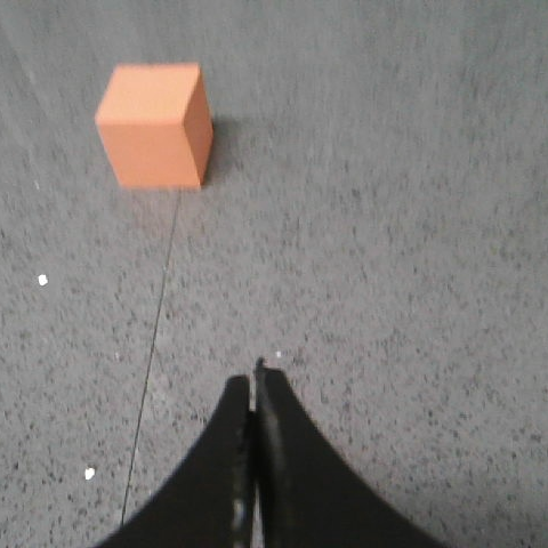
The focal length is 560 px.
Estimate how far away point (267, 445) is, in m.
0.09
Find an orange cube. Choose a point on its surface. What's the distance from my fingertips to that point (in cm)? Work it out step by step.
Where the fingertips would meet: at (260, 415), depth ≈ 11.7 cm
Orange cube: at (152, 117), depth ≈ 35.5 cm
Ahead = object depth - fingertip depth = 35.5 - 11.7 = 23.8 cm
Right of the fingertips ≈ -6.2 cm
Down from the fingertips ≈ -12.2 cm
Distance = sqrt(ahead^2 + right^2 + down^2) = sqrt(23.8^2 + (-6.2)^2 + (-12.2)^2) = 27.5 cm
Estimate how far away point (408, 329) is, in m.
0.32
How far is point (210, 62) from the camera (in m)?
0.49
